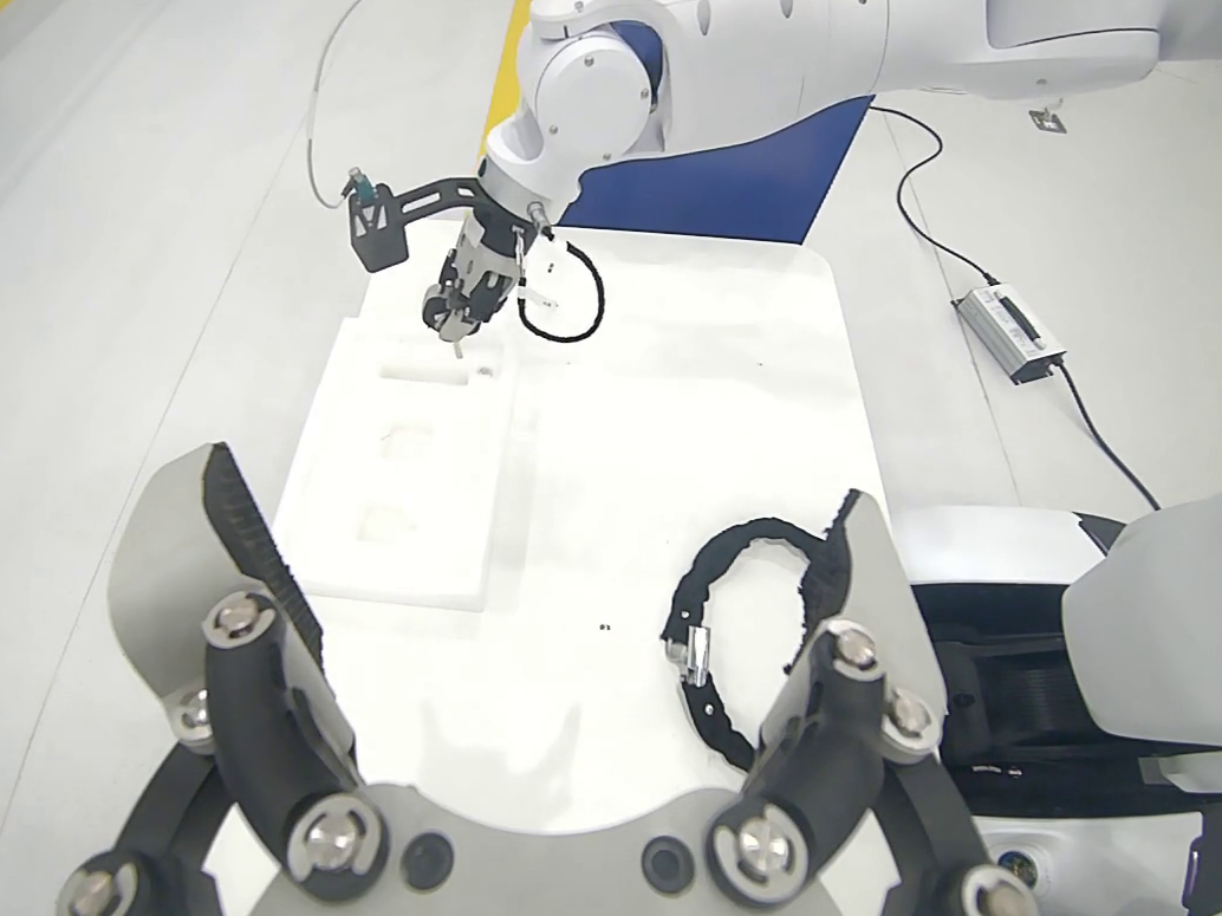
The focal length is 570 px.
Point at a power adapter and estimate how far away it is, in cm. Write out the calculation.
Pixel: (1006, 326)
Edges: (977, 289), (1046, 374)
Size in pixels = sqrt((1046 - 977)^2 + (374 - 289)^2) = 109 px
Actual size ≈ 28.7 cm
Depth = focal length * actual size / size in pixels = 570 * 28.7 / 109 = 150.1 cm
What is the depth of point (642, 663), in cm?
49.9
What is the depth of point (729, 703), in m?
0.484
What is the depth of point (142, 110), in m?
1.898
